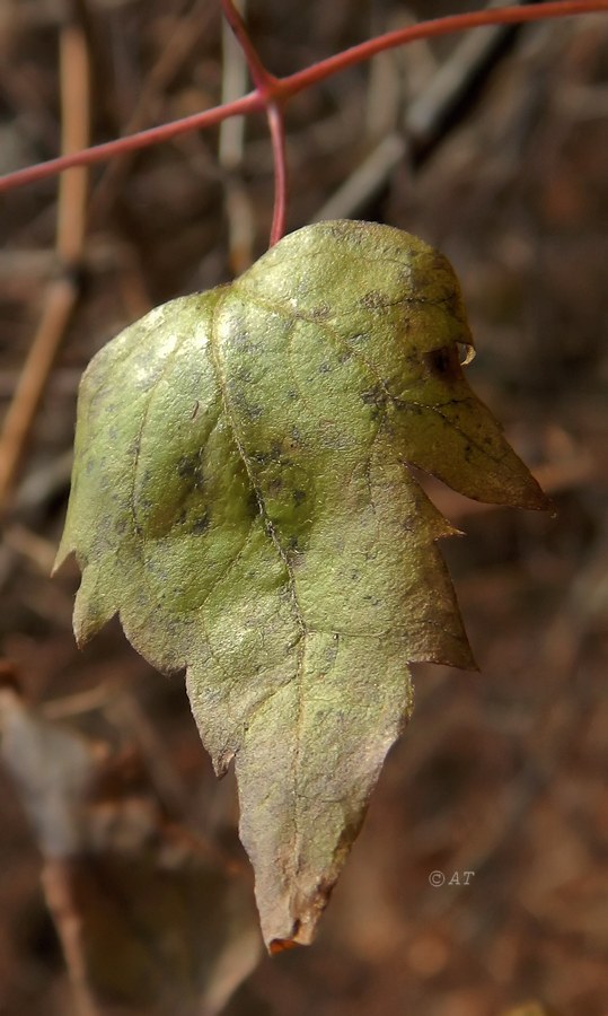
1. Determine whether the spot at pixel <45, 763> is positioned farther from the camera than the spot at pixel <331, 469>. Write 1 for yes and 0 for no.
1
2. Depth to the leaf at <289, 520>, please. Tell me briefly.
Estimated at 16.5cm.
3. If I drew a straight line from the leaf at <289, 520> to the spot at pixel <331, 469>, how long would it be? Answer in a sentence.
The distance is about 0.7cm.
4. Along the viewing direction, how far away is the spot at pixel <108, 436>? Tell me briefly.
17.2cm or so.
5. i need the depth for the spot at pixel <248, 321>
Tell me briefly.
About 17.0cm.
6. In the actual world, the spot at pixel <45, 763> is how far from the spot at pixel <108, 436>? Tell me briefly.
7.7cm
